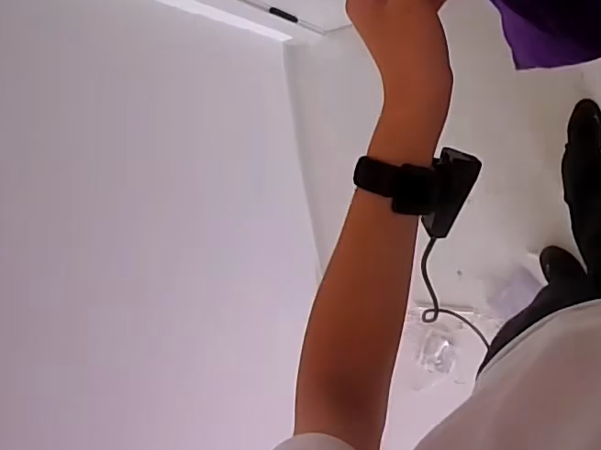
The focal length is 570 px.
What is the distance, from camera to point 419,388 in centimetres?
162.7

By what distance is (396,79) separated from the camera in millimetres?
390

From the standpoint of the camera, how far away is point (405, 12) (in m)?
0.371

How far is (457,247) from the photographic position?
4.902ft

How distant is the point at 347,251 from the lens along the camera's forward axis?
42.8 cm

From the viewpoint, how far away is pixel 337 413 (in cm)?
43.8

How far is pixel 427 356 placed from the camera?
1.567m

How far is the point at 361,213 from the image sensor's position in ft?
1.381

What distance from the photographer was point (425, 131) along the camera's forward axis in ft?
1.306
